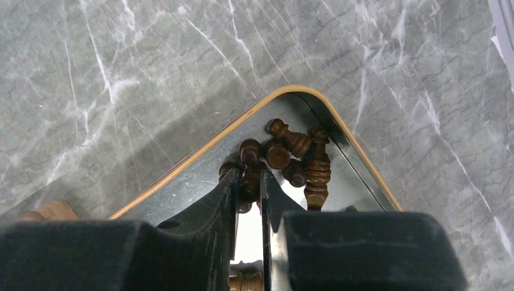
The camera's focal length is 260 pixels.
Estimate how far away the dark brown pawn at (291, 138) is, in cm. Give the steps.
True span ~ 2.8 cm
Edge pixels: (272, 122), (306, 150)
Span in pixels = sqrt((306 - 272)**2 + (150 - 122)**2) = 44 px
Depth = focal length * true span / span in pixels = 260 * 2.8 / 44 = 16.5 cm
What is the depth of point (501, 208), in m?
0.194
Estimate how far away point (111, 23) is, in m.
0.172
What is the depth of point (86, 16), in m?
0.171
